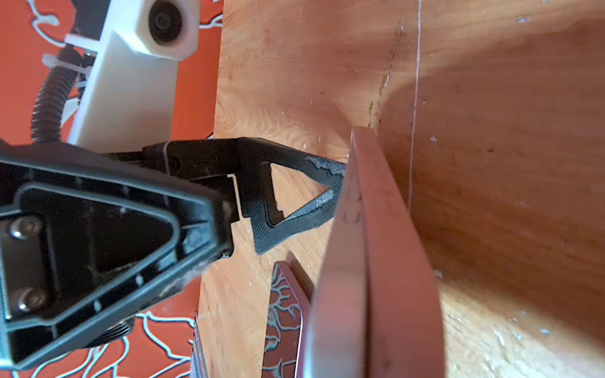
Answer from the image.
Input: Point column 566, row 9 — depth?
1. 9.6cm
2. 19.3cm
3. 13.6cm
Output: 1
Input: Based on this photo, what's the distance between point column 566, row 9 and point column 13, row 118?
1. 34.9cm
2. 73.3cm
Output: 2
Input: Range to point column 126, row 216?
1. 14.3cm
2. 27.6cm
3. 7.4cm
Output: 1
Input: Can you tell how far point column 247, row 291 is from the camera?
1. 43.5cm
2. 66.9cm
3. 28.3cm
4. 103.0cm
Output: 1
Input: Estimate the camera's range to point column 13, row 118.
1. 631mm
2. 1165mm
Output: 1
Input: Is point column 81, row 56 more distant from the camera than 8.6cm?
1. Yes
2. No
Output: 1
